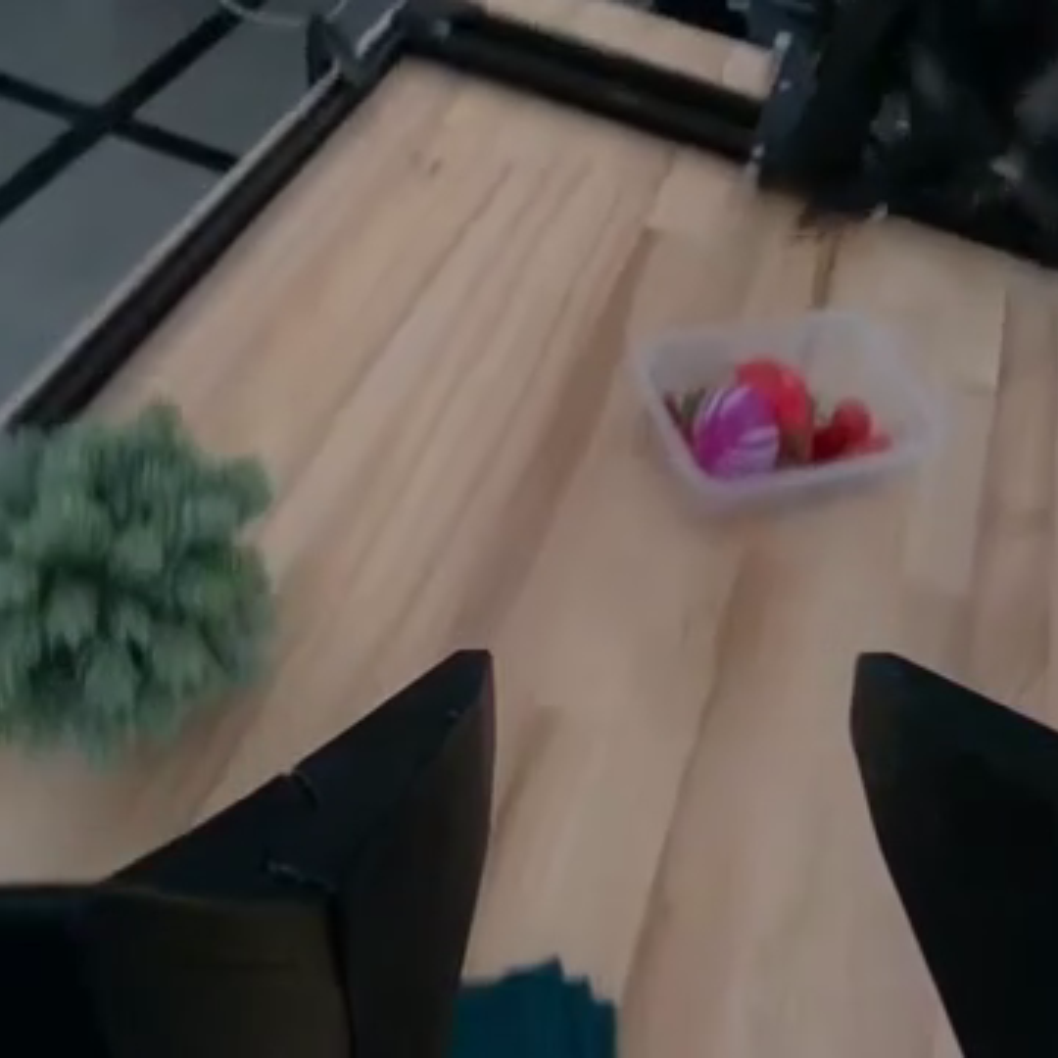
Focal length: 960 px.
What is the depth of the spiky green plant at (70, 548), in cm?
37.1
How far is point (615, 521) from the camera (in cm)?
56.0
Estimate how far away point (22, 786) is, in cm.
42.4
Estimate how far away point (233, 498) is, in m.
0.405
